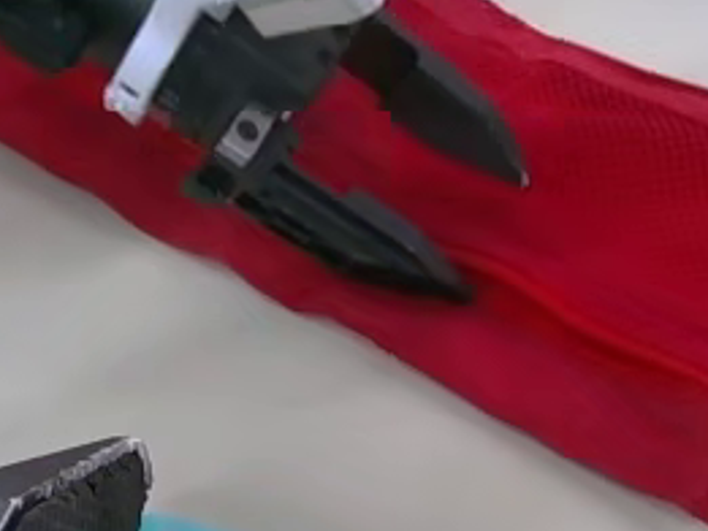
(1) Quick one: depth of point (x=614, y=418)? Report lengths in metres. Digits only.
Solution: 0.279
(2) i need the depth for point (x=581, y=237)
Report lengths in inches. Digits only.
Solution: 13.3
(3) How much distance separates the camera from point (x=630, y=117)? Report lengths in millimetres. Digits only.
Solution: 373
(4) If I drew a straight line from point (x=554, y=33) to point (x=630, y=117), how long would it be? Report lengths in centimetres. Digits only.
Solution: 7.5
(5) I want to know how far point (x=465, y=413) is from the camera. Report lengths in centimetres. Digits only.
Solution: 28.7
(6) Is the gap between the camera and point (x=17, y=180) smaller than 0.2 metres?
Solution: No.
